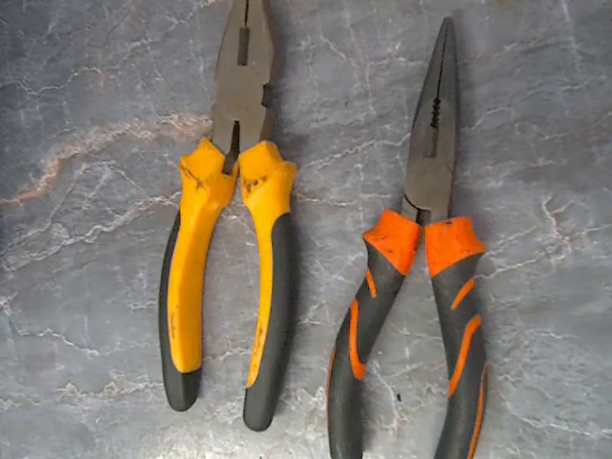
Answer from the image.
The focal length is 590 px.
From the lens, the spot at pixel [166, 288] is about 24.5 cm away.
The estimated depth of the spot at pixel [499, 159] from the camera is 22.1 cm.
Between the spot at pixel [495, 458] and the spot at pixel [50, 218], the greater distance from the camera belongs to the spot at pixel [50, 218].
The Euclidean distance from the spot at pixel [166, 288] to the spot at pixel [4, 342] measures 10.8 cm.
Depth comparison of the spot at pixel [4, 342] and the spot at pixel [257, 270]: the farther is the spot at pixel [4, 342].
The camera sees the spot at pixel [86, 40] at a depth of 27.8 cm.
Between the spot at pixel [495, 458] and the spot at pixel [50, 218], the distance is 22.3 cm.
